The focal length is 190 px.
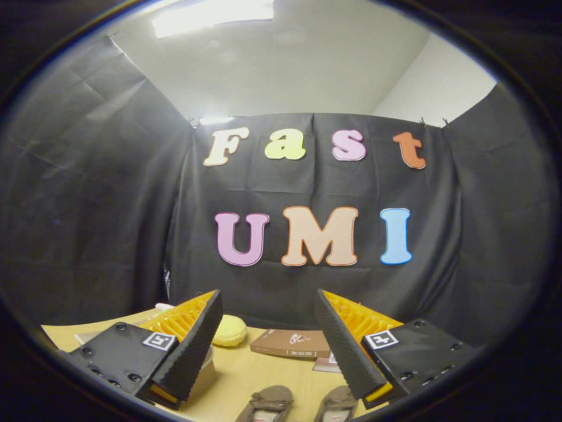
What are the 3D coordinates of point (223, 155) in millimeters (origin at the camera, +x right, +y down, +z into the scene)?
(-375, -425, 1177)

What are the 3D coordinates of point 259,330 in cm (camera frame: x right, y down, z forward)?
(-8.5, 55.8, 63.7)

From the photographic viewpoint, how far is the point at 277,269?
90.3cm

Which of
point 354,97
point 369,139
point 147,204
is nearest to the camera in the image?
point 147,204

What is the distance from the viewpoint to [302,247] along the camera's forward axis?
90.8cm

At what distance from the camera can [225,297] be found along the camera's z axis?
0.907 metres

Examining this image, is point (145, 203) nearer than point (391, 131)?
Yes

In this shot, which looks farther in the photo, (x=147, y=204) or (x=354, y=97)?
(x=354, y=97)

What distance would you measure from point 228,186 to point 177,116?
27.42 inches

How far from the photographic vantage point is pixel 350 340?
72 millimetres

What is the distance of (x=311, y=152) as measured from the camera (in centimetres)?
104.9

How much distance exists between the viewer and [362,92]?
6.562ft

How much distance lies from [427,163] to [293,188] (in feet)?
2.661

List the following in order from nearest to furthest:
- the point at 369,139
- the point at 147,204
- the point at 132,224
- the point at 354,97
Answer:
the point at 132,224 < the point at 147,204 < the point at 369,139 < the point at 354,97

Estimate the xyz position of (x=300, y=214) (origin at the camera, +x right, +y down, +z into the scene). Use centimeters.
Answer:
(9.5, 1.8, 95.8)

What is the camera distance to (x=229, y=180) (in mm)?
1110

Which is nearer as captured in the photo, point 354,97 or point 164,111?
point 164,111

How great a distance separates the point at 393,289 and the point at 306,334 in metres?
0.488

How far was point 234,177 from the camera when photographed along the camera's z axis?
1107 millimetres

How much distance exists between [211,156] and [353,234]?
104.0 centimetres

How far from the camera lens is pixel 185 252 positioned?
1.010m

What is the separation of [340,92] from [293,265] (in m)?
2.552

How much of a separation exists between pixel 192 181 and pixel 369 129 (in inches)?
46.60
